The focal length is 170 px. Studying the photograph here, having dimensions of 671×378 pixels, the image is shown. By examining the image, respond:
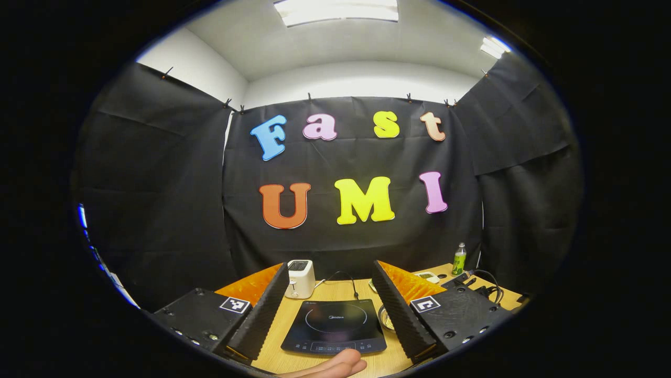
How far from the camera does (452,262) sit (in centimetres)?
79.1

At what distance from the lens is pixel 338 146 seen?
1.042 metres

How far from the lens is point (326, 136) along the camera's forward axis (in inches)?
41.89

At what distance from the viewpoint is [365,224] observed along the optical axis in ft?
3.064

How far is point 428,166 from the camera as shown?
39.44 inches

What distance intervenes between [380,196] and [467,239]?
0.715 metres

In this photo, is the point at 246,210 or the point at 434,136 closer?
the point at 246,210

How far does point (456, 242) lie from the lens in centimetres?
83.2

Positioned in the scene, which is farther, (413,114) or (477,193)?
(413,114)

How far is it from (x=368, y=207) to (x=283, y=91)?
6.433 feet

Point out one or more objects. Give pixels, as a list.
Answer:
- induction cooktop [335, 326]

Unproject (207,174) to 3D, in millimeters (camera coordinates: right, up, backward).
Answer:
(-756, 114, -792)

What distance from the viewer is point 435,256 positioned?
83.0 centimetres

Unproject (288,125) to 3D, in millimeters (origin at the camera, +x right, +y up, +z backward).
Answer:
(-322, 527, -1075)

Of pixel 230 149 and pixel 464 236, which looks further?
pixel 230 149

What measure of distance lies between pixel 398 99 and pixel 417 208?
3.468 ft

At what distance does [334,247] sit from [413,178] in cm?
68.4

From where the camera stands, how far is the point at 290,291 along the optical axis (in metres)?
0.556
